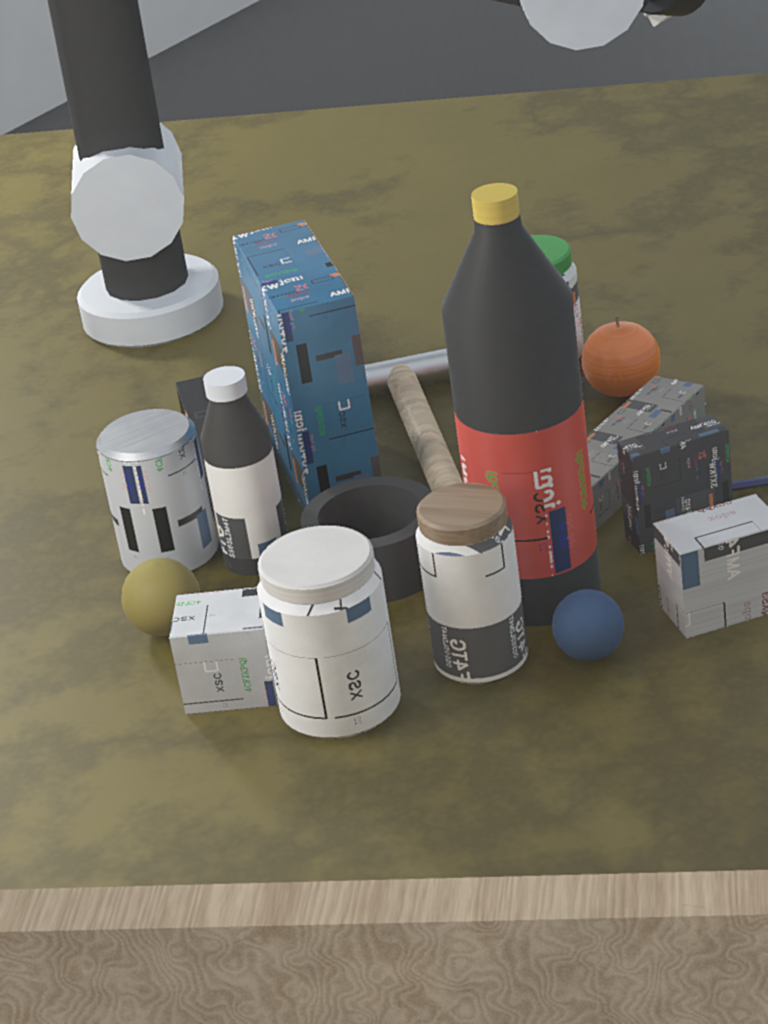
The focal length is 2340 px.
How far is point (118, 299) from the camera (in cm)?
211.0
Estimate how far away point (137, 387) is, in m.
2.03
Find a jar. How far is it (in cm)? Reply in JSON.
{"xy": [471, 583], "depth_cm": 153.9}
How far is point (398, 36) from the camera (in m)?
5.34
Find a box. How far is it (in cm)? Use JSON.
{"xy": [672, 475], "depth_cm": 167.6}
